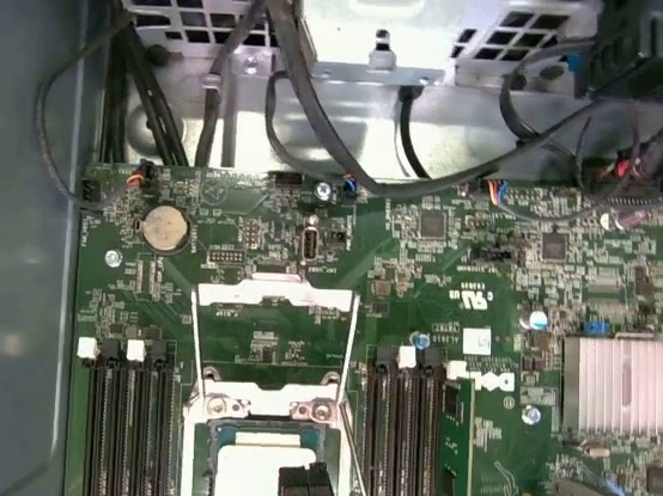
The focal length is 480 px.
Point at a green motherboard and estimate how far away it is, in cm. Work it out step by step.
Location: (401, 343)
Edge pixels: (72, 370), (584, 370)
Size in the image = 584 - 72 = 512 px
Actual size ≈ 22.8 cm
Distance = focal length · actual size / size in the image = 480 · 22.8 / 512 = 21.4 cm
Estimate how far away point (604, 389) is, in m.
0.209
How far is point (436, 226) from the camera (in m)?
0.221
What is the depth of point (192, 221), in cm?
21.9
